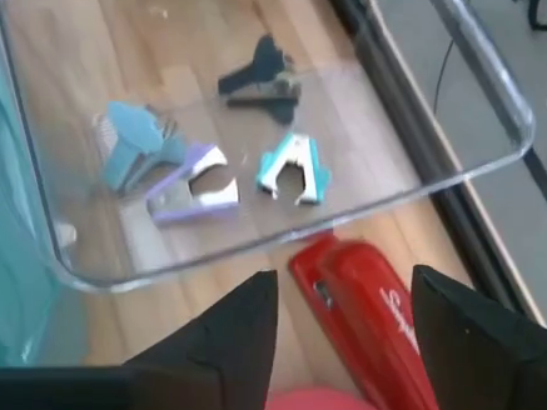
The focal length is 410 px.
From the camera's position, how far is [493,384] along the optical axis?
6.4 centimetres

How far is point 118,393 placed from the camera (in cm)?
3.5

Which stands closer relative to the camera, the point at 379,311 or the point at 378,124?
the point at 379,311

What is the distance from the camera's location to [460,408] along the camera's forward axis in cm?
7.6

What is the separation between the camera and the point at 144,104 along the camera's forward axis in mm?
286

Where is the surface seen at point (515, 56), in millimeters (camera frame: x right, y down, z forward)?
(900, -553, 1438)

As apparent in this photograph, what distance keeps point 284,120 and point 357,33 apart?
0.10 meters

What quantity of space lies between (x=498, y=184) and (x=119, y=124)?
1356 millimetres

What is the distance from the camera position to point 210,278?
25.0 cm

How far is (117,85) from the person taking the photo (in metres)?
0.29

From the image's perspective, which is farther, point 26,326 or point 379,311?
point 26,326

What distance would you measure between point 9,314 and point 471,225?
0.938 ft

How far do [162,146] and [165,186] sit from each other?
1.17 inches

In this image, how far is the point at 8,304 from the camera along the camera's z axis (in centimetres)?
22.7

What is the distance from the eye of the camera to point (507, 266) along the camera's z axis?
0.26 m

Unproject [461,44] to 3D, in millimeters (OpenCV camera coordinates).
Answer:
(112, -96, 234)

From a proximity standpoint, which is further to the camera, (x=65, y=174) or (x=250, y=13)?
(x=250, y=13)

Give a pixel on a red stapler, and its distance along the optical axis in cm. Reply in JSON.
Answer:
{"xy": [364, 304], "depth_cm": 20.1}
